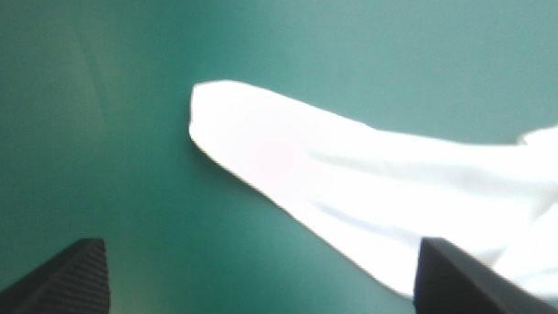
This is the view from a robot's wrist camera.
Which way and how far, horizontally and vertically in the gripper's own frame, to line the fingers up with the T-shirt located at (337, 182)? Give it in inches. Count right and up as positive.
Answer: [+2.1, -2.3]
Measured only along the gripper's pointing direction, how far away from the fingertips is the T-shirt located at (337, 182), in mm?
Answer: 177
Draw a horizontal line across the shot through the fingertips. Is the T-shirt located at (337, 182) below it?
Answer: no
